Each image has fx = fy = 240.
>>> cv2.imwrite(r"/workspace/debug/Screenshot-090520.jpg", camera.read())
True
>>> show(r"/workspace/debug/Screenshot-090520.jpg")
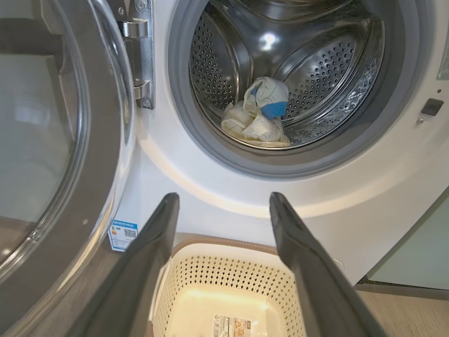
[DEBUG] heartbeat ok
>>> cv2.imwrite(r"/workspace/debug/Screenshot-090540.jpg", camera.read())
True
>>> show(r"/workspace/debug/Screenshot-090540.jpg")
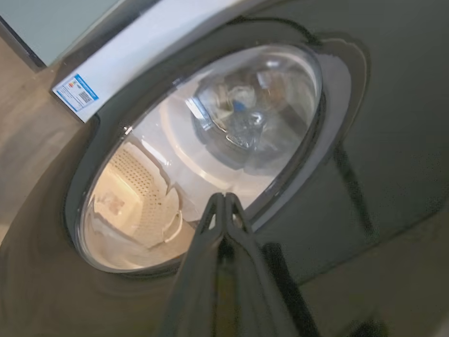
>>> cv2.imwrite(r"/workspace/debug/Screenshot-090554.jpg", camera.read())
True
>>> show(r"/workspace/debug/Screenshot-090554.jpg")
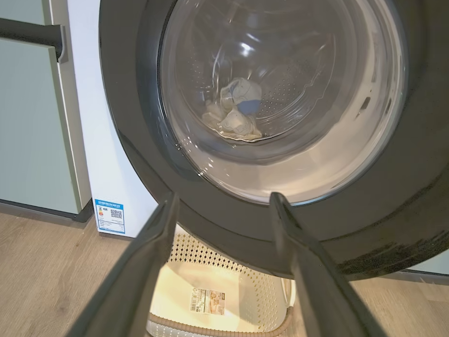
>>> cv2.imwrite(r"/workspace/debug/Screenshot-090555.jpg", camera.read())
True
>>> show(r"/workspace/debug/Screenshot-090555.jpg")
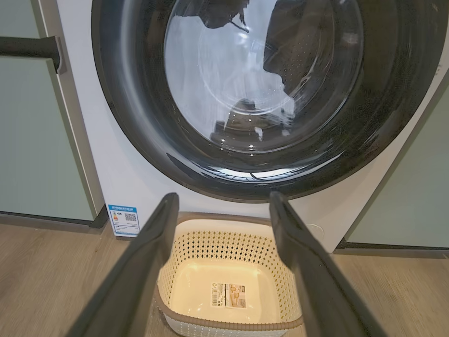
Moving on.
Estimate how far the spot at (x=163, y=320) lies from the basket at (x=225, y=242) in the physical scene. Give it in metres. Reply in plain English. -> Going straight from the basket at (x=225, y=242) to the spot at (x=163, y=320) covers 0.214 m.
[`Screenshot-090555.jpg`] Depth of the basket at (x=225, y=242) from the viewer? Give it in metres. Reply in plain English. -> Looking through the camera, the basket at (x=225, y=242) is about 0.592 m away.
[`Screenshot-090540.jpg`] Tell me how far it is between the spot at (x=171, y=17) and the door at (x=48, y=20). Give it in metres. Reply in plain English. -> The vector from the spot at (x=171, y=17) to the door at (x=48, y=20) has a length of 0.261 m.
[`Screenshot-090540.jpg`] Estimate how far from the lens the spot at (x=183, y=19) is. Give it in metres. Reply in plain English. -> The spot at (x=183, y=19) sits 0.376 m from the camera.
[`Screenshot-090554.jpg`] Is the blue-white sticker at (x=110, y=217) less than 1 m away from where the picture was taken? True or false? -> True.
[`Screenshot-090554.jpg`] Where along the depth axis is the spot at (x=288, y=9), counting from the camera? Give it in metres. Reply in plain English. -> Seen from the camera, the spot at (x=288, y=9) lies at a depth of 0.325 m.
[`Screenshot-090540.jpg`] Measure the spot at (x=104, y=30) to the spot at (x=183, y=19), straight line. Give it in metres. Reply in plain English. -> The spot at (x=104, y=30) and the spot at (x=183, y=19) sit about 0.166 m from each other.
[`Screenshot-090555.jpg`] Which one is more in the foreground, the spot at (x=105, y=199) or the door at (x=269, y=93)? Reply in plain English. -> Comparing how far the spot at (x=105, y=199) and the door at (x=269, y=93) are from the camera, the nearer is the door at (x=269, y=93).
